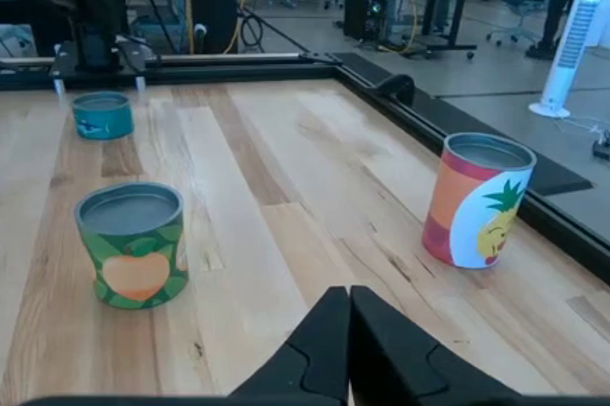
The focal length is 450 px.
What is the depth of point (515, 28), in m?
5.17
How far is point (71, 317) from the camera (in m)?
0.28
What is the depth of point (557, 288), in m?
0.33
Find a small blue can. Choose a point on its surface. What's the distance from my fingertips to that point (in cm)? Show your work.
Where the fingertips would meet: pixel (343, 309), depth ≈ 10.9 cm
Small blue can: pixel (101, 109), depth ≈ 49.4 cm
Forward = object depth - fingertip depth = 49.4 - 10.9 = 38.5 cm
Right of the fingertips ≈ -23.0 cm
Down from the fingertips ≈ -15.5 cm
Total distance = √(forward² + right² + down²) = √(38.5² + (-23.0)² + (-15.5)²) = 47.4 cm
